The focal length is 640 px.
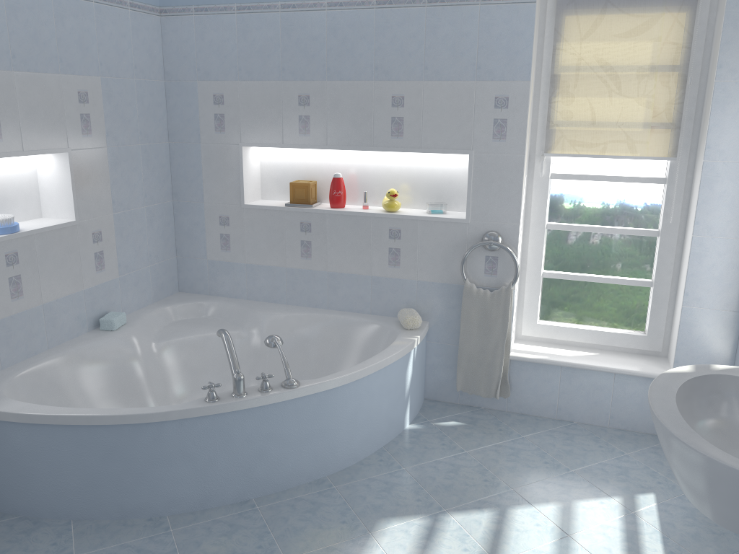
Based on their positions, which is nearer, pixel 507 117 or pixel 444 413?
pixel 507 117

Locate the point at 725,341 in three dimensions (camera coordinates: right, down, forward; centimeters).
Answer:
(164, 30, 294)

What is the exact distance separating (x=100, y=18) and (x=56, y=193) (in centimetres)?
86

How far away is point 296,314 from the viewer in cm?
351

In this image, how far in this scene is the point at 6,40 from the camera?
2579 millimetres

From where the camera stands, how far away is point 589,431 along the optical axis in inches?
125

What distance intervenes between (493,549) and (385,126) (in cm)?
199

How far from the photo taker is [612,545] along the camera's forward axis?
235 cm

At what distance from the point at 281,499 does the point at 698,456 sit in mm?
1702

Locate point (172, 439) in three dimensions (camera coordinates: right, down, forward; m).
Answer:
(-0.74, 0.61, 2.41)

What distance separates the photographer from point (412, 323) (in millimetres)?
3228

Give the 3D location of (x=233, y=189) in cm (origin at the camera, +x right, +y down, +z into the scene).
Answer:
(-76, -49, 357)

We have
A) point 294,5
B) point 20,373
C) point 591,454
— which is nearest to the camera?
point 20,373

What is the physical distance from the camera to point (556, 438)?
3098 millimetres

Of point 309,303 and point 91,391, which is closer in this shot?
point 91,391

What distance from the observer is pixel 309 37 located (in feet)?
10.6

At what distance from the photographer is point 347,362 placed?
11.2 ft

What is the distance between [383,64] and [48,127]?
1563mm

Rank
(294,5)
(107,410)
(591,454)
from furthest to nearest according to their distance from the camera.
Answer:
(294,5)
(591,454)
(107,410)

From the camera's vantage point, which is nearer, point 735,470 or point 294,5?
point 735,470

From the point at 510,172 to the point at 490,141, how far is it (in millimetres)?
177

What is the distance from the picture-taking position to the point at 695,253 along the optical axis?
2.89 metres

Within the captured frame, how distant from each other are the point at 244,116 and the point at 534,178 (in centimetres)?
156
